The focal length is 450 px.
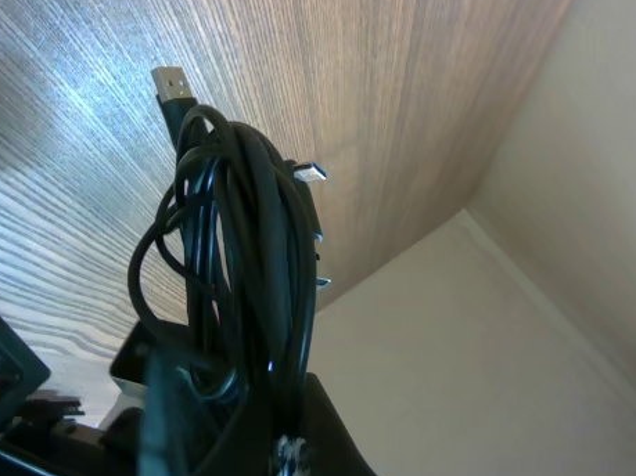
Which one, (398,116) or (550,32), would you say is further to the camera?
(550,32)

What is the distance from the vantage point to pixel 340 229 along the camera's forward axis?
24.75 inches

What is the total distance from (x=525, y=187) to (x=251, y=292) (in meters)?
0.79

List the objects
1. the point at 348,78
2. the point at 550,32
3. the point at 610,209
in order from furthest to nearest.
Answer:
the point at 610,209 > the point at 550,32 > the point at 348,78

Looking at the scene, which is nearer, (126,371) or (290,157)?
(126,371)

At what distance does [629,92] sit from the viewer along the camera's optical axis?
522 mm

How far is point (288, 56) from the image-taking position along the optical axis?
0.30 metres

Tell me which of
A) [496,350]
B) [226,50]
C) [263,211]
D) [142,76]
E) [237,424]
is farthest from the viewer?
[496,350]

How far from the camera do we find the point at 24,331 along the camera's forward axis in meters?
0.36

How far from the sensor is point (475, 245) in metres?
0.99

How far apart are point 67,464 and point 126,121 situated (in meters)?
0.18

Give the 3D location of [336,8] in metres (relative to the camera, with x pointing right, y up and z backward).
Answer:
(0.011, 0.149, -0.290)

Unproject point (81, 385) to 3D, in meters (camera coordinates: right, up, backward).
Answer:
(-0.283, -0.176, -0.518)

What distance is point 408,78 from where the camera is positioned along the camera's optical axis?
41.6 cm

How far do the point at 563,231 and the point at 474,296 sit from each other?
242 mm

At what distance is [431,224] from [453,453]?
0.44 metres

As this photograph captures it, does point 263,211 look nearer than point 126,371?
Yes

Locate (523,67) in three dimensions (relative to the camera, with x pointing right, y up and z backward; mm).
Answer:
(252, 211, -566)

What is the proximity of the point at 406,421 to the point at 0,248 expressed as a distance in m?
0.80

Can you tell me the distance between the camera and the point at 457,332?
93.7 cm

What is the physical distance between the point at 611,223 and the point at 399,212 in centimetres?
30.0

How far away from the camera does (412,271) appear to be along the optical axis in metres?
0.98

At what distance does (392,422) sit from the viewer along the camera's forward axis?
889mm
